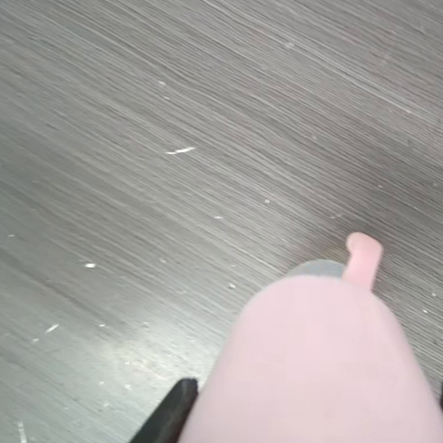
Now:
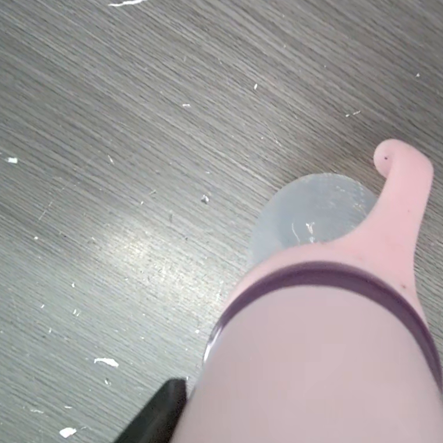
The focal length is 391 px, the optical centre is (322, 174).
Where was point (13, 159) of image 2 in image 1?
[91, 265]
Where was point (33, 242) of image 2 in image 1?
[99, 329]
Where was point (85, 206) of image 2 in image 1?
[141, 298]
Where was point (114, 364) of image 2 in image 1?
hidden
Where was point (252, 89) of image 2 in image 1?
[265, 204]
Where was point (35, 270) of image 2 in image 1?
[99, 353]
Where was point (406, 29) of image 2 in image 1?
[369, 156]
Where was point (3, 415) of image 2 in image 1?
out of view
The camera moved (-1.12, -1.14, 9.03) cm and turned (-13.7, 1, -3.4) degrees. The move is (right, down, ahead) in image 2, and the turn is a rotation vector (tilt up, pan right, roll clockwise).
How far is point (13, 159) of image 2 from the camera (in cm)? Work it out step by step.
In image 1: (91, 265)
Lens distortion: small, but non-square pixels can throw off triangulation
Depth by eye ≈ 24.0 cm
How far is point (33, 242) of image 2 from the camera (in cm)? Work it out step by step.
In image 1: (99, 329)
Lens distortion: small, but non-square pixels can throw off triangulation
Depth by eye ≈ 24.8 cm
